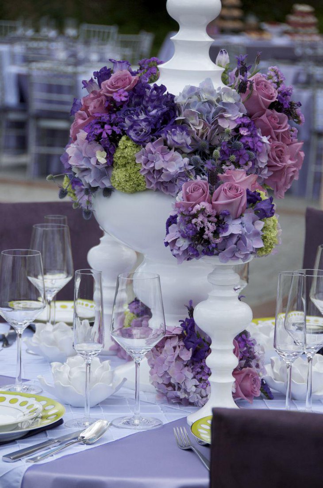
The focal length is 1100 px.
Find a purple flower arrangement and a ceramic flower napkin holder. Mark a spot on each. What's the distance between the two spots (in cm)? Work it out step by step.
Purple flower arrangement: pixel (194, 371), depth ≈ 174.6 cm
Ceramic flower napkin holder: pixel (77, 381), depth ≈ 172.4 cm
Difference in the image plane ≈ 18.3 cm
Depth difference = 174.6 - 172.4 = 2.2 cm
Total distance = sqrt(difference in the image plane^2 + depth difference^2) = sqrt(18.3^2 + 2.2^2) = 18.4 cm
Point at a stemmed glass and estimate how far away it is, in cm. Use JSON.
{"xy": [137, 330], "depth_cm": 162.5}
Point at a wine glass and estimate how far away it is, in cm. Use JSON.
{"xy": [87, 329], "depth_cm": 162.0}
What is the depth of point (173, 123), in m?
1.746
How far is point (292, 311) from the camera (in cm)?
163.8
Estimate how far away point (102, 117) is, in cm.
177.5
